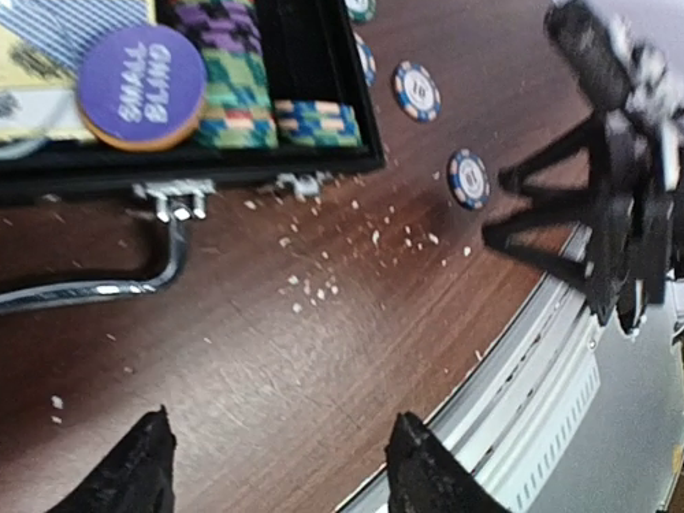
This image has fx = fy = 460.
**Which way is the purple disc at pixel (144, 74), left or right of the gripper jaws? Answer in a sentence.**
The purple disc at pixel (144, 74) lies to the gripper's left.

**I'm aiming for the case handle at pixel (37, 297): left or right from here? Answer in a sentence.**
Measured against the claw, the case handle at pixel (37, 297) lies left.

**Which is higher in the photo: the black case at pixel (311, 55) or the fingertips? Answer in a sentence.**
In the photo, the black case at pixel (311, 55) appears higher than the fingertips.

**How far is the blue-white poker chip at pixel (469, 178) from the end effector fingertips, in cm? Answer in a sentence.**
The blue-white poker chip at pixel (469, 178) lies roughly 24.9 cm from the fingertips.

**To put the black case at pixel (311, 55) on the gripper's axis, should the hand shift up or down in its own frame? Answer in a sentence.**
To aim directly at the black case at pixel (311, 55), the end effector must shift, in its own frame, up.

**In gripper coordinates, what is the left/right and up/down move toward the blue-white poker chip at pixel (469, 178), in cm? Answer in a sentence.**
To line the gripper up with the blue-white poker chip at pixel (469, 178) in its own frame, it should move 12.8 cm right and 2.3 cm down.

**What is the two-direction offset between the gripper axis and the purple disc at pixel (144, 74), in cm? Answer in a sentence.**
The sideways and vertical offset from the gripper's axis to the purple disc at pixel (144, 74) is 4.9 cm left and 6.2 cm up.

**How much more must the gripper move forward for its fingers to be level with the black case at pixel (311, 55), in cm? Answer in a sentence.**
Counting only the direction the gripper points, the black case at pixel (311, 55) is ahead of the jaw tips by 17.8 cm.

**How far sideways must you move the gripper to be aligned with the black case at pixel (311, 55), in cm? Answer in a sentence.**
The left/right gap between the gripper fingers and the black case at pixel (311, 55) measures 1.5 cm right.

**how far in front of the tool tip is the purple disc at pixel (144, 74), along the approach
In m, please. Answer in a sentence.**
To be level with the purple disc at pixel (144, 74), the gripper must still advance 0.097 m.

